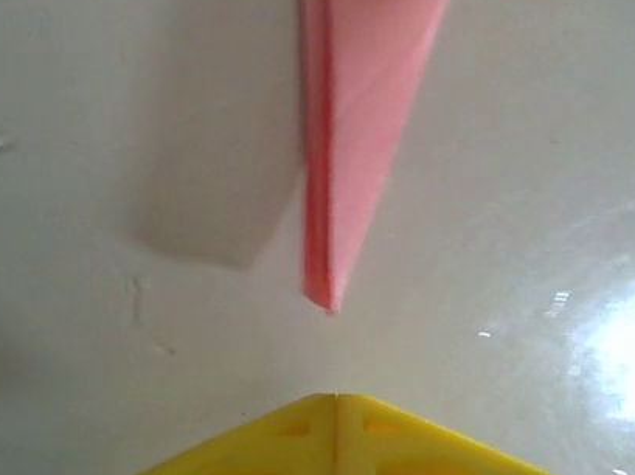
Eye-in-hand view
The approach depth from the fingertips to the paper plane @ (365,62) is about 2.7 cm.
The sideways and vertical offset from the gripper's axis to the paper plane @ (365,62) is 0.4 cm to the right and 5.0 cm up.
